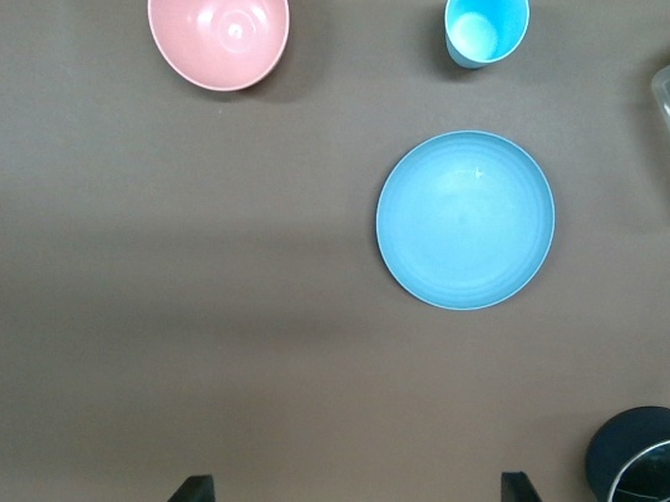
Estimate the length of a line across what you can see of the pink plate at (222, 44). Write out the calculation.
Physical size ≈ 12.5 cm
Edges: (157, 45), (285, 45)
Size in the image = 285 - 157 = 128 px
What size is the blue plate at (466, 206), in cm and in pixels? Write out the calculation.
Physical size ≈ 19.9 cm
Edges: (465, 132), (465, 309)
Size in the image = 309 - 132 = 177 px
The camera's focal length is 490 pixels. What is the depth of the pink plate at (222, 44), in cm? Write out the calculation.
Distance = focal length * physical size / size in the image = 490 * 12.5 / 128 = 47.9 cm
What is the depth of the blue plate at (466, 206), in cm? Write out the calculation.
Distance = focal length * physical size / size in the image = 490 * 19.9 / 177 = 55.1 cm
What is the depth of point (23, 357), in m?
0.60
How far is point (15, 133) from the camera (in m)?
0.54
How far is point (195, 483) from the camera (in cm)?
14.0
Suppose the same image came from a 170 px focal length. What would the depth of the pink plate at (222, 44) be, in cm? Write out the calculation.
Distance = focal length * physical size / size in the image = 170 * 12.5 / 128 = 16.6 cm
